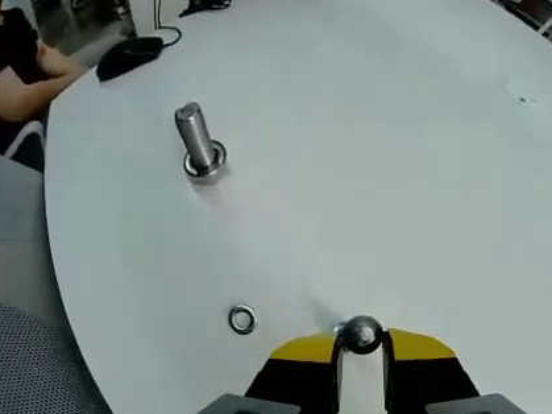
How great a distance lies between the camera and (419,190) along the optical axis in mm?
204

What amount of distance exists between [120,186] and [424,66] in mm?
373

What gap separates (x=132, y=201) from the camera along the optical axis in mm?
223

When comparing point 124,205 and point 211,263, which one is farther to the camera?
point 124,205

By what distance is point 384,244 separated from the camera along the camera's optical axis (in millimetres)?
186

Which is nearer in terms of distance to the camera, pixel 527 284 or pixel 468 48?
pixel 527 284

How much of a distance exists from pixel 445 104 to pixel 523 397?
305 millimetres

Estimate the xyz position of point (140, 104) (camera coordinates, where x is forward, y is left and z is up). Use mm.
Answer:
(285, 166, 115)

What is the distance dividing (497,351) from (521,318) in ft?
0.12

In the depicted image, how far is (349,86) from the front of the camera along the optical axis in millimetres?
269

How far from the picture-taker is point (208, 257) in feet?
0.64

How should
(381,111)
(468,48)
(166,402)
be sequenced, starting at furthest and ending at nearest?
(468,48), (381,111), (166,402)

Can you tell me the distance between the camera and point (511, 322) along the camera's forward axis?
0.14 meters

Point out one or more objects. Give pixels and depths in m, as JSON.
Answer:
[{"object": "small round silver washer", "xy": [361, 334], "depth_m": 0.113}]

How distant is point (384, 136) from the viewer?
0.764 ft

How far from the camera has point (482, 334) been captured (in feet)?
0.47

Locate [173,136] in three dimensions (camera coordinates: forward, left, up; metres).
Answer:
(0.253, 0.103, 0.066)

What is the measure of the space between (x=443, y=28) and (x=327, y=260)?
46.9 cm
